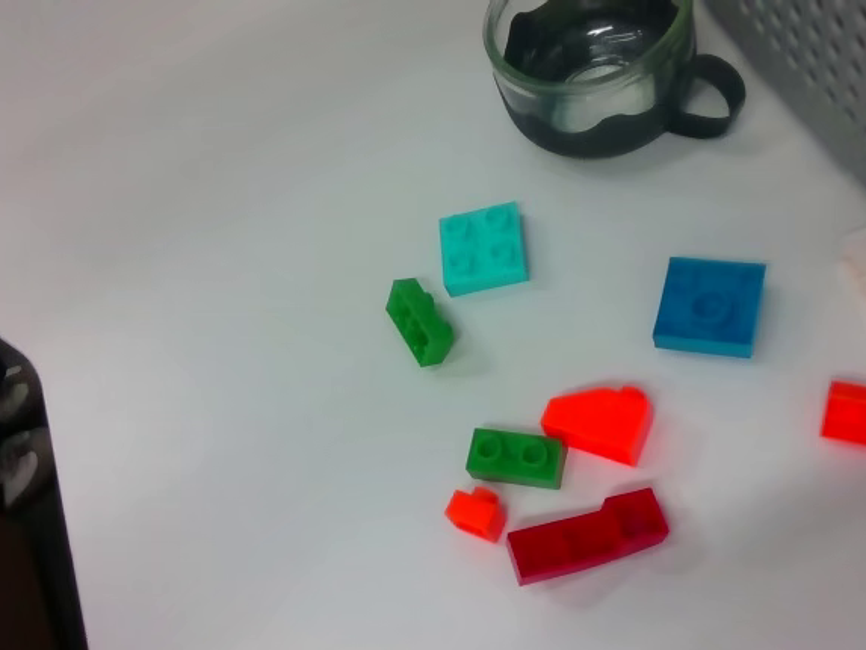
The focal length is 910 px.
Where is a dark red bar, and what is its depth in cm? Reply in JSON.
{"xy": [588, 535], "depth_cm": 28.8}
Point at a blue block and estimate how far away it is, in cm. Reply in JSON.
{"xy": [709, 307], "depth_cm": 31.0}
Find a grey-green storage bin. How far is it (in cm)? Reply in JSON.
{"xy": [850, 77], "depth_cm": 28.2}
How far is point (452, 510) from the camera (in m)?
0.303
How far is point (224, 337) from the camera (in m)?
0.381
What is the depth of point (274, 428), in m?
0.354
